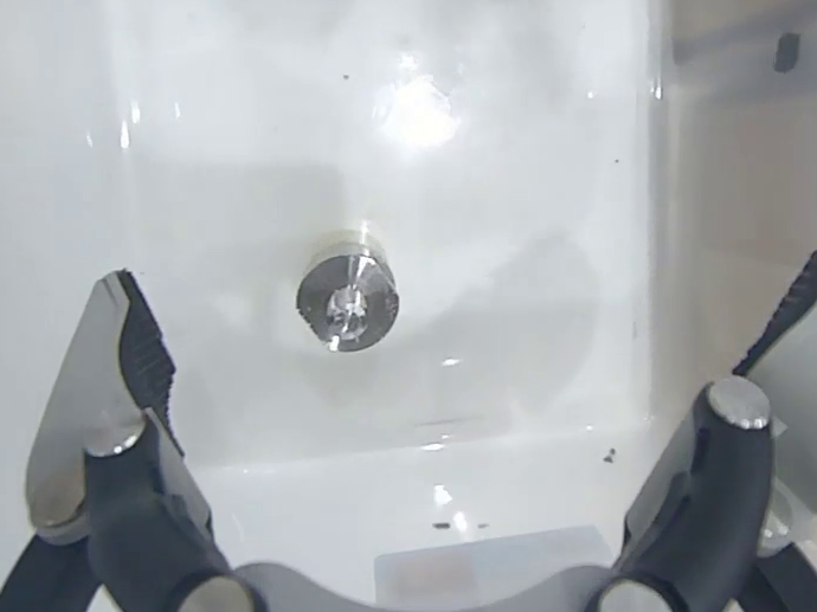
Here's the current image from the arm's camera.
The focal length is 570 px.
**Question:** For a 1 centimetre opening, is the small metal stud at column 351, row 302 narrow enough?
A: Yes
B: No
**Answer:** B

**Question:** camera to the small metal stud at column 351, row 302 distance pls
A: 44.1 centimetres
B: 13.5 centimetres
C: 29.8 centimetres
D: 20.1 centimetres
**Answer:** B

